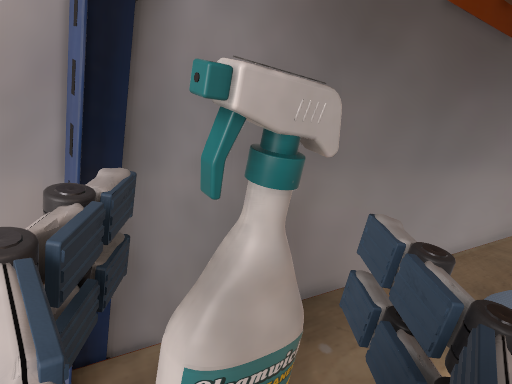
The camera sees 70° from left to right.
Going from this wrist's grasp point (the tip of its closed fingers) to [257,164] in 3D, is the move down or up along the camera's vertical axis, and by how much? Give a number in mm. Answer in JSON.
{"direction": "up", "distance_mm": 41}

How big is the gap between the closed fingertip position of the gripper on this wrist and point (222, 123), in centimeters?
6.9

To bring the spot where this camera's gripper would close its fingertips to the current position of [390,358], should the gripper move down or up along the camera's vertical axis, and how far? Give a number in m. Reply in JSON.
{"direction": "down", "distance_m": 0.029}

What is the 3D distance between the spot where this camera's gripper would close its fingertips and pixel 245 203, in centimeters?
7.2

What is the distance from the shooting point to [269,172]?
0.20 metres

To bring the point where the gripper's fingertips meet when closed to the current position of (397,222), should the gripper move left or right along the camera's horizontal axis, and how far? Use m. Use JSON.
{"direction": "right", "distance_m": 0.061}

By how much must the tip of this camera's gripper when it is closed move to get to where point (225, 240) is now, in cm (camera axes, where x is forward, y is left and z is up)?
(7.6, 1.5, -0.4)

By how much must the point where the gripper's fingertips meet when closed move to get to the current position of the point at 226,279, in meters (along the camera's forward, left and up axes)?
(0.064, 0.013, -0.025)

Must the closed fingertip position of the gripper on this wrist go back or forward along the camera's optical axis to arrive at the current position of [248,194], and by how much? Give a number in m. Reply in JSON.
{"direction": "forward", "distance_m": 0.066}

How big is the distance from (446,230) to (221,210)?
51.4cm

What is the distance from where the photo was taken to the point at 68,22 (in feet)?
0.72

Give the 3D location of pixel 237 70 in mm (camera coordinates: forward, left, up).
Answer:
(163, 8, 55)

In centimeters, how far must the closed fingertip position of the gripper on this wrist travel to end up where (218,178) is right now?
5.1

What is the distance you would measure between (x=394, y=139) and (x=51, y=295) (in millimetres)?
451

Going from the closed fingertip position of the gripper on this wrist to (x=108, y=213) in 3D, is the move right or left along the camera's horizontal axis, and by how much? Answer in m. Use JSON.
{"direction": "left", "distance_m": 0.045}

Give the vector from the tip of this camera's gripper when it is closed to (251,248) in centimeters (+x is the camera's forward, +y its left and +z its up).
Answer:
(6.4, -0.1, -0.7)

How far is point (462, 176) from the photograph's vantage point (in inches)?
24.72

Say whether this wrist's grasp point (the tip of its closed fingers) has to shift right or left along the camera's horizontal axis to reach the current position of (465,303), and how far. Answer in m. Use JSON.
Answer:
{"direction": "right", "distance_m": 0.063}

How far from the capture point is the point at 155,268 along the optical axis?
32.6 centimetres

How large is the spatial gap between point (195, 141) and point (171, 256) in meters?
0.11
